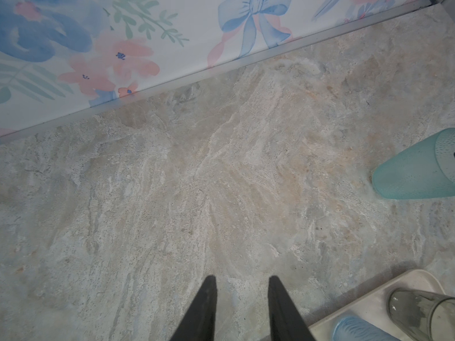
Q1. What up/down adjustment of the end effector, in its own frame, centers it on the tray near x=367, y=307 (mm)? Tell me briefly.
A1. Looks like 220 mm down.

Q2. fingertips to the tall green tumbler under 200 mm? Answer yes or no.
A2. No

Q3. What distance along the pointing axis separates the jaws from the tray (mm)? Tell me briefly.
A3. Around 116 mm forward.

Q4. how much left or right till im lined up with the tray
In mm, please. Tell me briefly.
A4. Should be 191 mm to the right.

